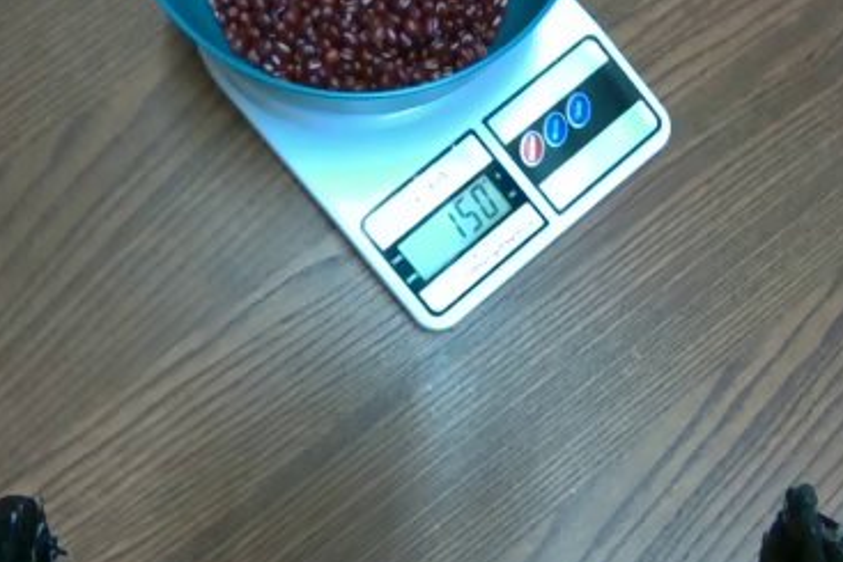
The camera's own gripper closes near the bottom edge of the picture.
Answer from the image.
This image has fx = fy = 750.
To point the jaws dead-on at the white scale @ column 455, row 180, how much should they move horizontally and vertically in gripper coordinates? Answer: Right 17 mm, then down 36 mm
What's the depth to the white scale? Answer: 336 mm
